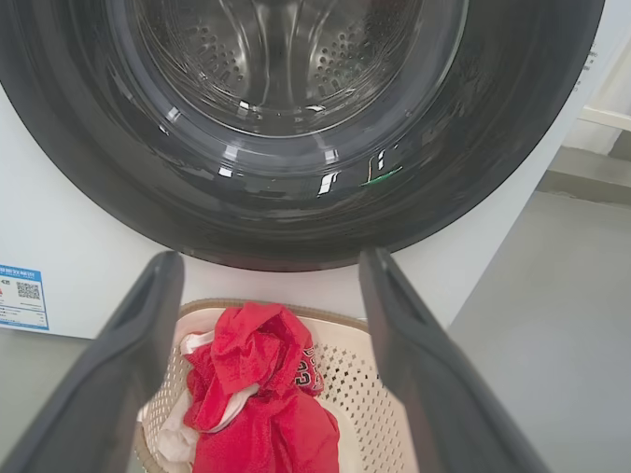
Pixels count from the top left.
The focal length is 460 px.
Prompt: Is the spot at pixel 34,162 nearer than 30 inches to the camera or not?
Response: yes

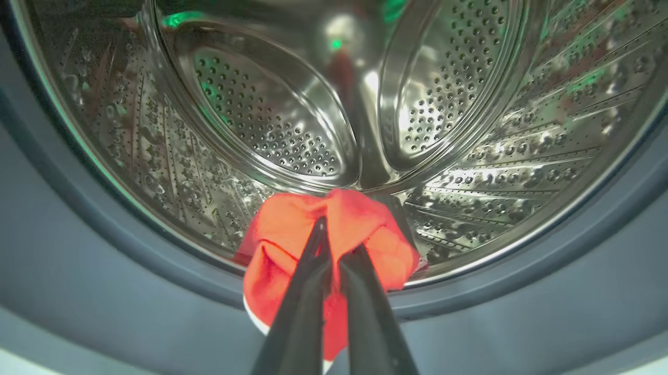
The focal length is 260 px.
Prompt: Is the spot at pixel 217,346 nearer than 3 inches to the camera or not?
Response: no

